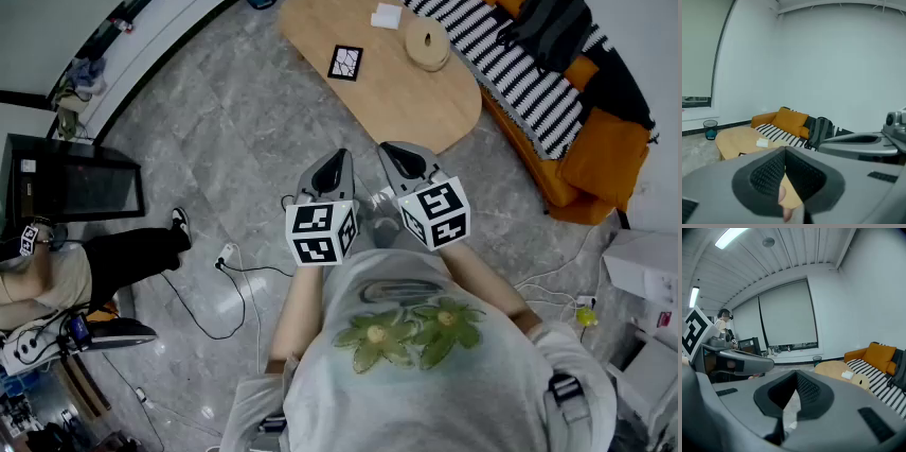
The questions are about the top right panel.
Between pixel [737, 106] and the table at [739, 141], which is nearer the lens?
The table at [739, 141]
Pixel [837, 20] or pixel [716, 37], which one's closer?
Pixel [716, 37]
From the camera's point of view, is pixel [843, 84] more than 3 m away? Answer yes or no.
No
